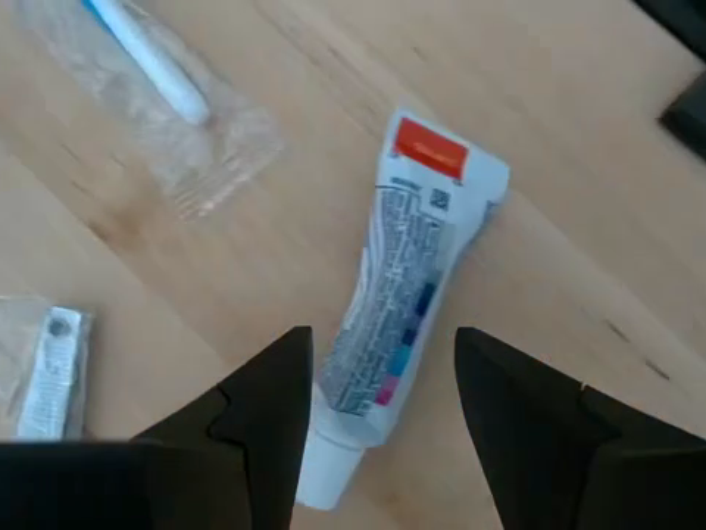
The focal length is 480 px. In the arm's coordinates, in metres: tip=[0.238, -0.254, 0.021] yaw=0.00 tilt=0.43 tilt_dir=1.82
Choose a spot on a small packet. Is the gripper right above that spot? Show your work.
Small packet: pixel (44, 384)
Where the gripper would land: (389, 345)
Error right in the image ≈ -0.102 m
Error up in the image ≈ -0.013 m
Image right, in the arm's axes = (cos(yaw), sin(yaw)) = (cos(0.00), sin(0.00)) = (1.000, 0.000)
Image up, in the arm's axes = (-sin(yaw), cos(yaw)) = (0.000, 1.000)
Move = error right × image right + error up × image up = -0.102 × (1.000, 0.000) + (-0.013) × (0.000, 1.000) = (-0.102, -0.013) m
Goal = tip + move = (0.238, -0.254) + (-0.102, -0.013) = (0.136, -0.267) m
Distance to move = √((-0.102)² + (-0.013)²) = 0.103 m
Lined up (within 0.02 m)? 0.103 ≥ 0.02, so no
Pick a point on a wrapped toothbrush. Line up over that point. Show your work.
Wrapped toothbrush: pixel (149, 66)
Where the gripper would land: (389, 345)
Error right in the image ≈ -0.067 m
Error up in the image ≈ 0.078 m
Image right, in the arm's axes = (cos(yaw), sin(yaw)) = (cos(0.00), sin(0.00)) = (1.000, 0.000)
Image up, in the arm's axes = (-sin(yaw), cos(yaw)) = (0.000, 1.000)
Move = error right × image right + error up × image up = -0.067 × (1.000, 0.000) + 0.078 × (0.000, 1.000) = (-0.067, 0.078) m
Goal = tip + move = (0.238, -0.254) + (-0.067, 0.078) = (0.171, -0.176) m
Distance to move = √((-0.067)² + 0.078²) = 0.103 m
Lined up before moving (within 0.02 m)? 0.103 ≥ 0.02, so no
